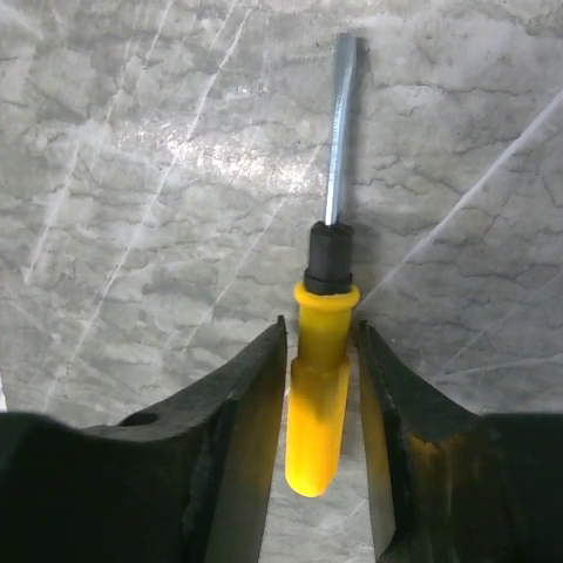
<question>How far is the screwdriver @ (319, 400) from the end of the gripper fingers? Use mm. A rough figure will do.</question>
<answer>20</answer>
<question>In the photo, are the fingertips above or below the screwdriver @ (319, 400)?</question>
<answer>above</answer>
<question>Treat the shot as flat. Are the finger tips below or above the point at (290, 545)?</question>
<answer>above</answer>
